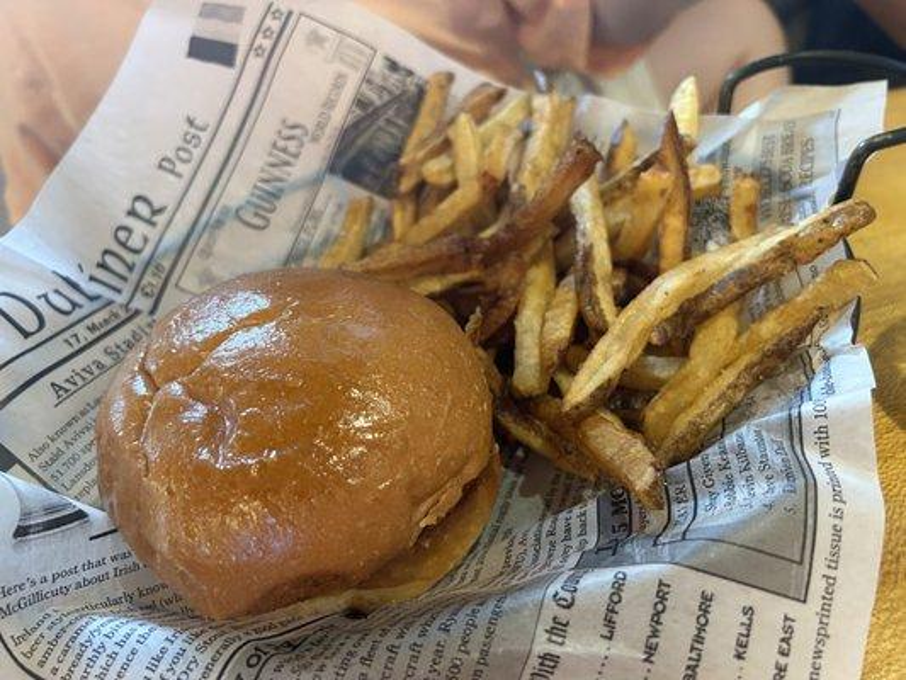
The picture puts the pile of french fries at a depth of 45.4 cm.
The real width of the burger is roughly 11.1 cm.
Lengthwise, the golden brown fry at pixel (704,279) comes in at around 10.7 cm.
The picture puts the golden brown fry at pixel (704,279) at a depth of 43.9 cm.
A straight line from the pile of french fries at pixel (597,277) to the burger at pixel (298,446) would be 11.6 cm long.
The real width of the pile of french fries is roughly 13.9 cm.
